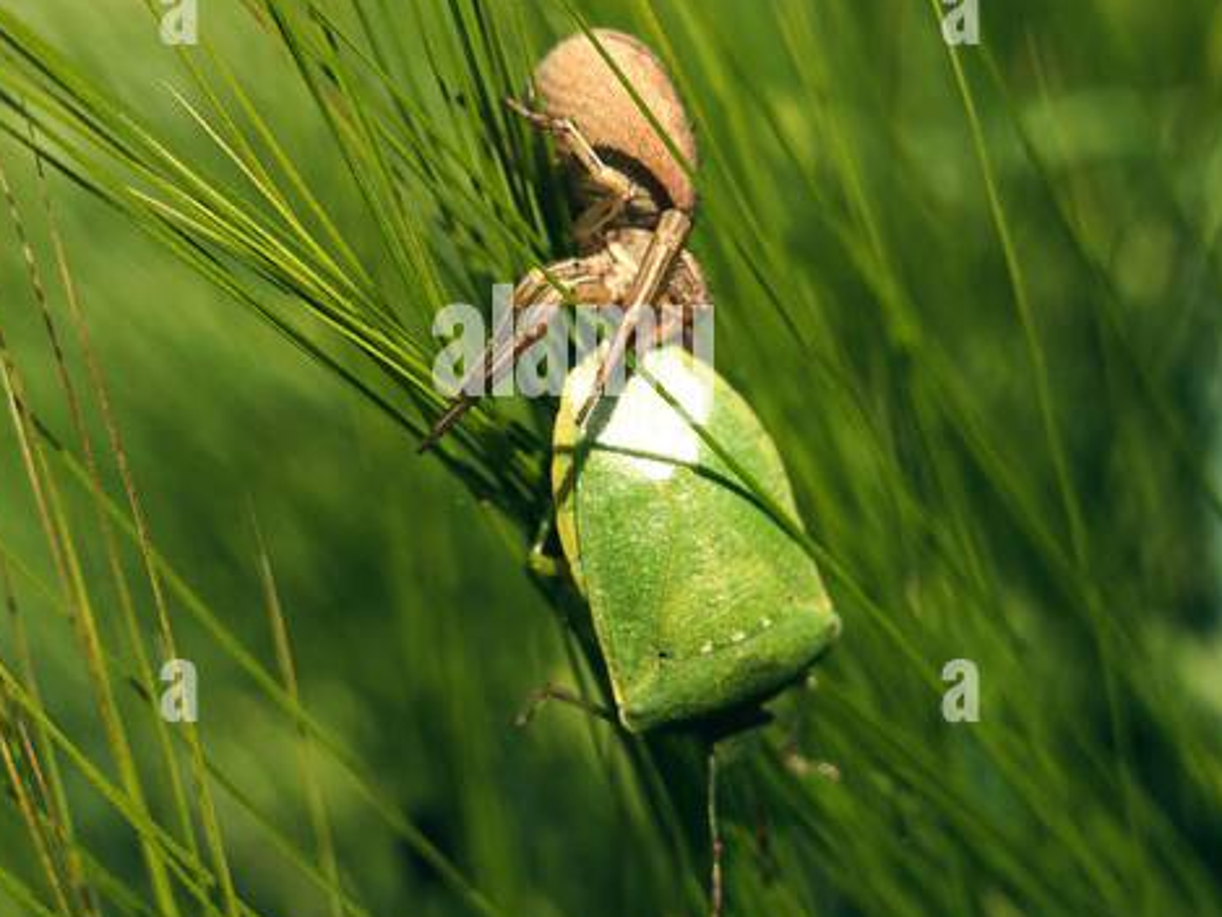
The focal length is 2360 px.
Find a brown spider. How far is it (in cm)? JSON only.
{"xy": [608, 204], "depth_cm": 7.5}
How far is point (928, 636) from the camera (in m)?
0.080
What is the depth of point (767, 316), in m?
0.079
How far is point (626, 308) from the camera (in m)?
0.073
